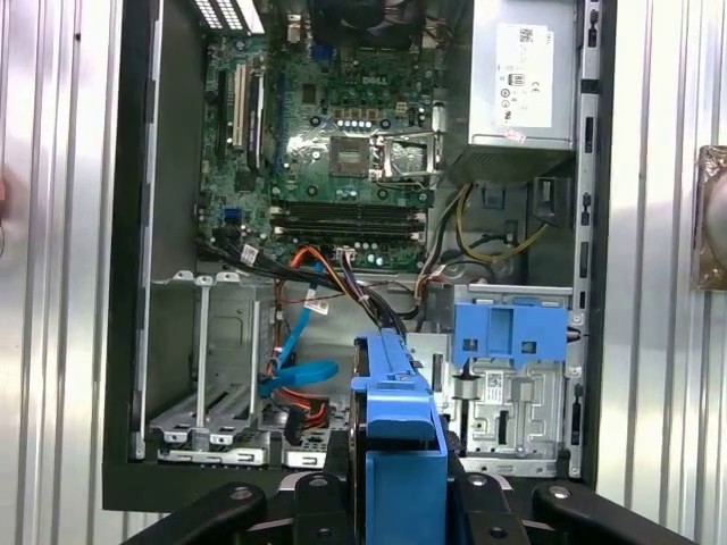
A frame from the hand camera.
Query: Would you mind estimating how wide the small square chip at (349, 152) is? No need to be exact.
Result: About 40mm across.
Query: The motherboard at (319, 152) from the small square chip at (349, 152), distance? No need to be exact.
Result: ~32mm
